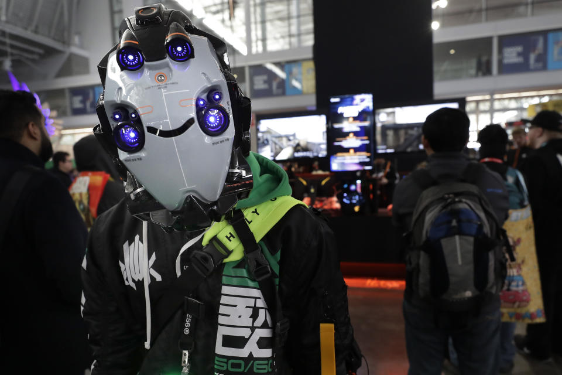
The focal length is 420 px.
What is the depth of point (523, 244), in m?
1.903
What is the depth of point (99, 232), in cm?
87.7
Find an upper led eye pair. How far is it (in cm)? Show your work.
Position in the image: (171, 45)
Endpoints: (117, 55), (191, 42)
Size in the image = sqrt((191 - 117)^2 + (55 - 42)^2) = 75 px
Real size: about 12.9 cm
Depth = focal length * real size / size in the image = 420 * 12.9 / 75 = 72.2 cm
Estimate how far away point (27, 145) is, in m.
1.437
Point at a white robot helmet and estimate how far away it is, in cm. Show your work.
Position in the image: (174, 120)
Endpoints: (148, 6), (199, 227)
Size in the image = sqrt((199 - 148)^2 + (227 - 6)^2) = 227 px
Real size: about 39.5 cm
Depth = focal length * real size / size in the image = 420 * 39.5 / 227 = 73.1 cm
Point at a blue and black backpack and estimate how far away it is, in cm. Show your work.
Position in the image: (455, 242)
Endpoints: (451, 179), (459, 310)
Size in the image = sqrt((459 - 451)^2 + (310 - 179)^2) = 131 px
Real size: about 44.2 cm
Depth = focal length * real size / size in the image = 420 * 44.2 / 131 = 141.7 cm
